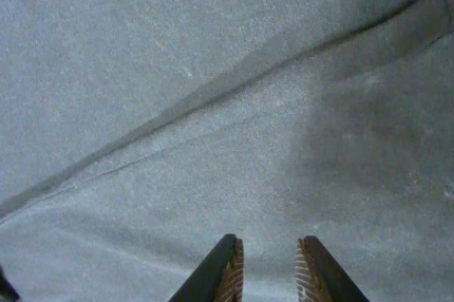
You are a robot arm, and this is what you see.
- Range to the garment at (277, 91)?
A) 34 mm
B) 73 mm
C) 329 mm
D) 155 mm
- D) 155 mm
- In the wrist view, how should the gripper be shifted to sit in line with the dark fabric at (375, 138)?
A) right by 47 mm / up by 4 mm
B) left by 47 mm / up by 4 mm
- A) right by 47 mm / up by 4 mm
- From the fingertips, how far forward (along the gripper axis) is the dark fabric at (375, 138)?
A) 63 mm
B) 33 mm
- A) 63 mm
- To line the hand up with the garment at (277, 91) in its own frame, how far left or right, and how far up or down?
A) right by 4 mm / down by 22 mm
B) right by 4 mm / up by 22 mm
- B) right by 4 mm / up by 22 mm
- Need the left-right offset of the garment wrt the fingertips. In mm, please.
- right by 4 mm
